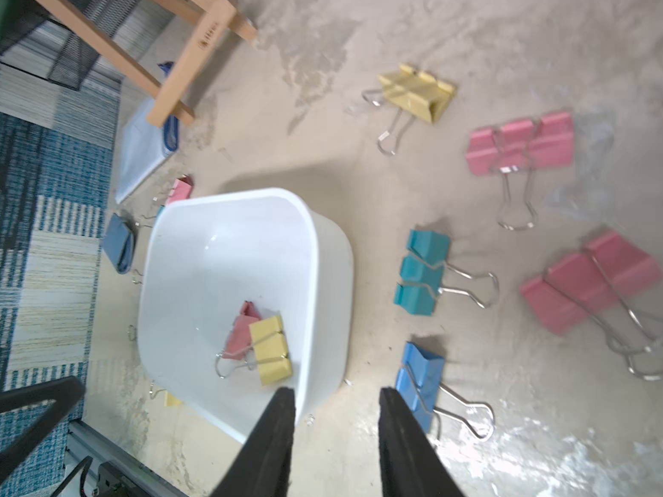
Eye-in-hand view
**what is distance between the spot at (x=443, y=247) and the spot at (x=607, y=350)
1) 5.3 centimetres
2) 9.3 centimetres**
2

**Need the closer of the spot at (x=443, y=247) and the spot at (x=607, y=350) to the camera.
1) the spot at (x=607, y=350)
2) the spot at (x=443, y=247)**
1

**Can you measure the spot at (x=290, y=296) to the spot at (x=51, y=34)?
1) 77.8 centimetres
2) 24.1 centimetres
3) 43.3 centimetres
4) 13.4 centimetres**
1

